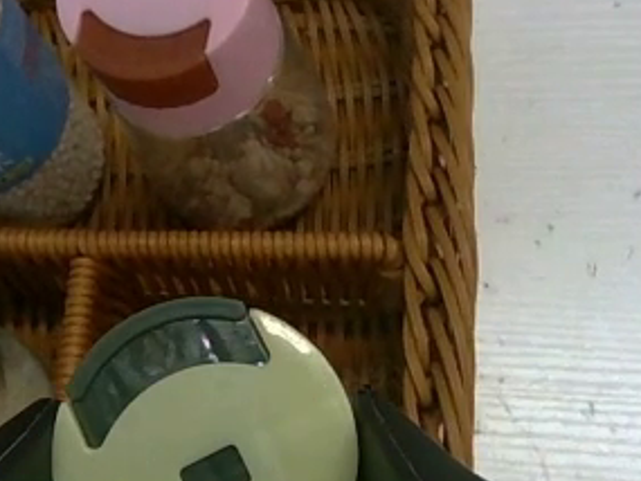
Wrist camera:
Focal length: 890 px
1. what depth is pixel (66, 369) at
0.229 m
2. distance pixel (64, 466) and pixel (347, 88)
0.203 m
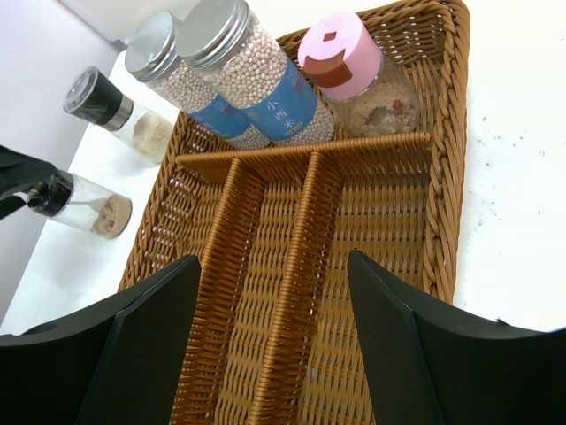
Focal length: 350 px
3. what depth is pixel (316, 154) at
0.270 m
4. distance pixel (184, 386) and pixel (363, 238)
0.186 m
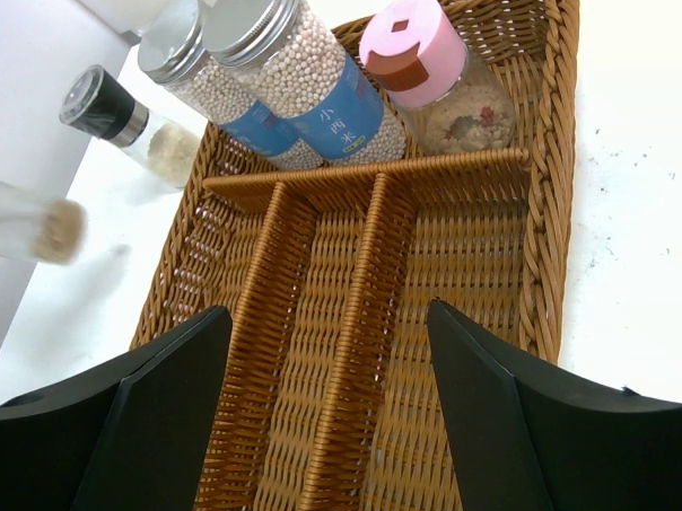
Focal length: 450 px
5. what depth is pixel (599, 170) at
0.260 m
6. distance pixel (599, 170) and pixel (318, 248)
0.194 m
